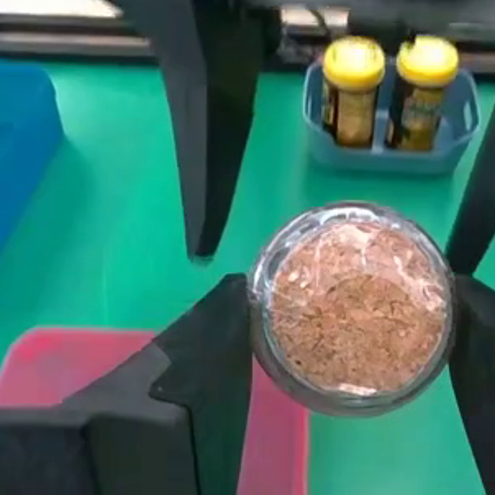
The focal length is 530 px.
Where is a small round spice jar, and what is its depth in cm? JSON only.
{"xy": [351, 284], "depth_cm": 8.8}
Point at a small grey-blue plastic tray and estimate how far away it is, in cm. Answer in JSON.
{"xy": [384, 159], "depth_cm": 47.6}
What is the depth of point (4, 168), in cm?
43.3
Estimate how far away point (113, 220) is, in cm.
46.8
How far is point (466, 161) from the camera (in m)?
0.513
